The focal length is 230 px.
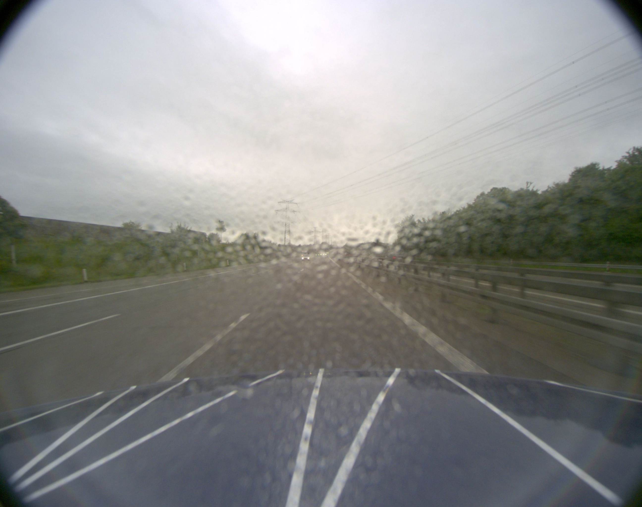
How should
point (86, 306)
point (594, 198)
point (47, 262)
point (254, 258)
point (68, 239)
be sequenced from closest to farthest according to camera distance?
point (86, 306) < point (47, 262) < point (68, 239) < point (594, 198) < point (254, 258)

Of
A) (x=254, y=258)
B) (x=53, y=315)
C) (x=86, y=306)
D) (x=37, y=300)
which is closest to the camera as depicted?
(x=53, y=315)

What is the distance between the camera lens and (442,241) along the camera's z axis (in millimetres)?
55379

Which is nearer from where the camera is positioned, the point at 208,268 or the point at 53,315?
the point at 53,315

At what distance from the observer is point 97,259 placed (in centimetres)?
2268

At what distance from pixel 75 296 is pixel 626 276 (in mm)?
37266

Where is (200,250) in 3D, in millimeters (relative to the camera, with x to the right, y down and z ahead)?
(-20667, -950, 38192)

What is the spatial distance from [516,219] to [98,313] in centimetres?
5069

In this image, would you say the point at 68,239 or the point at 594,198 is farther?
the point at 594,198

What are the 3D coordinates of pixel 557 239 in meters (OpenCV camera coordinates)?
(33.05, -2.39, 31.70)

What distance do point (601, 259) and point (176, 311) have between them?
43.6 meters

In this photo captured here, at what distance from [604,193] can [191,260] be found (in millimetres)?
56856

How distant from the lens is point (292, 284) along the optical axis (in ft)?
41.2

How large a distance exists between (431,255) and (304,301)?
5244 cm

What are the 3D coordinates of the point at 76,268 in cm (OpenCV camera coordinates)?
(-2172, 114, 1995)

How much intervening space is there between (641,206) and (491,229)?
17073 mm

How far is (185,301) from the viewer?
8.53 m

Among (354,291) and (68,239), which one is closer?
(354,291)

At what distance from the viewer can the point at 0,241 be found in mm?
15541

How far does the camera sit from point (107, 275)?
2114cm

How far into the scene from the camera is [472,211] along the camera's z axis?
1921 inches

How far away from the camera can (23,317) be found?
689 cm

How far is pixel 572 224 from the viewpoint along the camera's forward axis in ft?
98.8
